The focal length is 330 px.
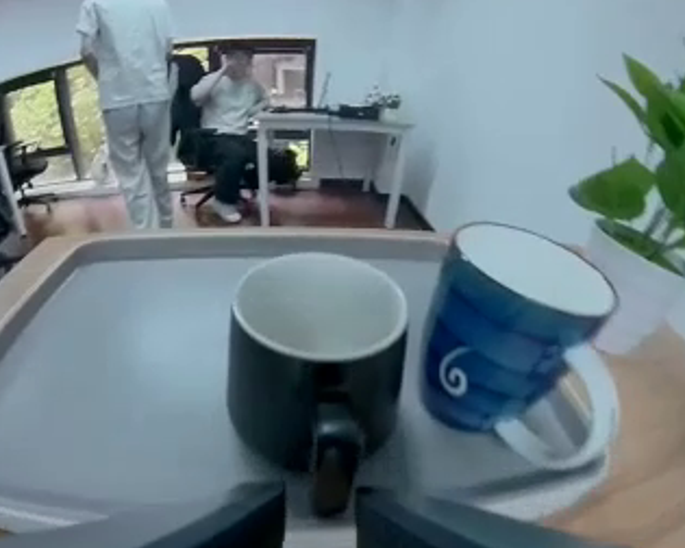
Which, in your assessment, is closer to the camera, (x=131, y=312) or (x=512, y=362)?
(x=512, y=362)

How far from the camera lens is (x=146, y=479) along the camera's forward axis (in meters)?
0.119

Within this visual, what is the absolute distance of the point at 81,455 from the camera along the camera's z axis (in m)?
0.121

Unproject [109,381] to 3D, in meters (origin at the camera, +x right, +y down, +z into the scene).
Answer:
(-0.142, 0.062, 0.165)

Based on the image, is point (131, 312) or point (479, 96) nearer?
point (131, 312)

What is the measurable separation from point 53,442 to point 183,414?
76mm

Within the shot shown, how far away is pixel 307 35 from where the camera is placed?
2.718 metres

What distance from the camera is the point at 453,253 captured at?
13.7cm

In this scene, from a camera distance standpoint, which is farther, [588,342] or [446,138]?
[446,138]

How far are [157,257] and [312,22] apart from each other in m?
3.255

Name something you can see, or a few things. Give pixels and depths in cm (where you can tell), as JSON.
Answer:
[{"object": "black ceramic cup", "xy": [314, 349]}, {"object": "grey rectangular tray", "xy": [35, 409], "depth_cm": 13.5}, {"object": "blue ceramic cup", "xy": [509, 329], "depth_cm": 11.6}]

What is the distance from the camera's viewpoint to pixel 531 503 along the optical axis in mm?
115

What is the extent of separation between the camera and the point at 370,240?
1.068ft

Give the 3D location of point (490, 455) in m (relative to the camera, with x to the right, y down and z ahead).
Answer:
(0.079, 0.092, 0.147)

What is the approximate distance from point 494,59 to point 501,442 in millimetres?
2000

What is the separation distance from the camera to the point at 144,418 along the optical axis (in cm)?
14.9

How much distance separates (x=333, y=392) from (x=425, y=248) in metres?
0.242

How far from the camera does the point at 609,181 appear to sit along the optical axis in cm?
21.9
